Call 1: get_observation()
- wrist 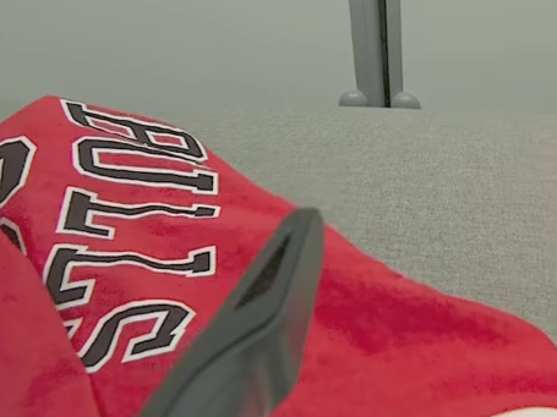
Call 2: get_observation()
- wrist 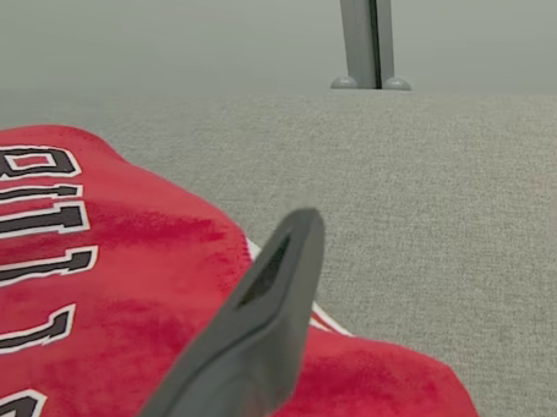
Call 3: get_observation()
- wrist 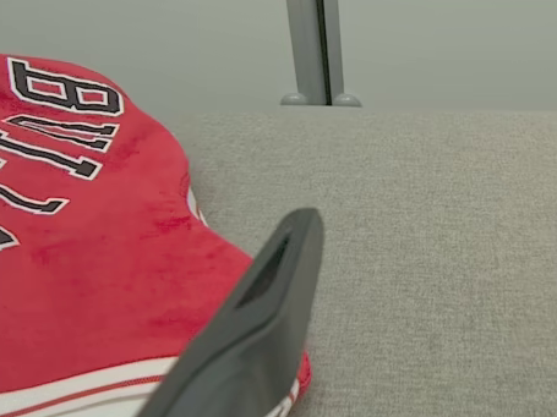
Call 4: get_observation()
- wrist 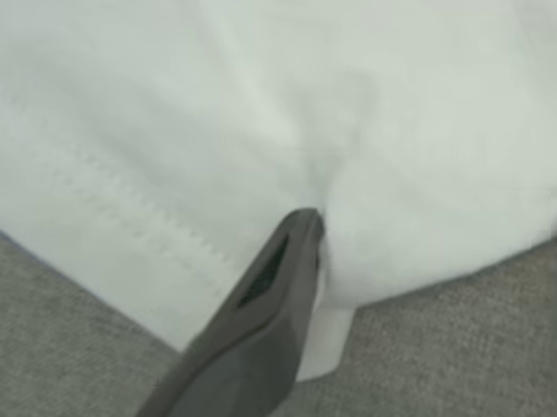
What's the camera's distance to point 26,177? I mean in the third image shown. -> Around 13.3 inches
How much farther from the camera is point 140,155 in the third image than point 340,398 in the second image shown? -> 7.0 inches
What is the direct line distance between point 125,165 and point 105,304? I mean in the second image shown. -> Around 3.4 inches
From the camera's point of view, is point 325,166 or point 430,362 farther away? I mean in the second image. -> Point 325,166
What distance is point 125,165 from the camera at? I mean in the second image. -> Around 11.8 inches
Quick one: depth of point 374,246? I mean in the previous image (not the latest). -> Around 12.0 inches
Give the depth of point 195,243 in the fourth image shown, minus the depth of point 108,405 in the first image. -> -3.9 inches
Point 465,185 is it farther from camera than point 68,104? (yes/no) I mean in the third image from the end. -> No
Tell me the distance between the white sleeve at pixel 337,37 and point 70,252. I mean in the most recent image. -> Around 2.4 inches
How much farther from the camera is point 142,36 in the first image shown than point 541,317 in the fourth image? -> 31.1 inches
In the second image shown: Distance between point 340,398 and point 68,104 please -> Around 15.8 inches
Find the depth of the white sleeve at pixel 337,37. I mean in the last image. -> Around 4.3 inches
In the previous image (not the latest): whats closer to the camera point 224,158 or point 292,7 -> Point 224,158
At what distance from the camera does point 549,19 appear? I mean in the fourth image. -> Around 4.0 inches
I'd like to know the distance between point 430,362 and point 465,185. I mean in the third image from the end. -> Around 6.6 inches
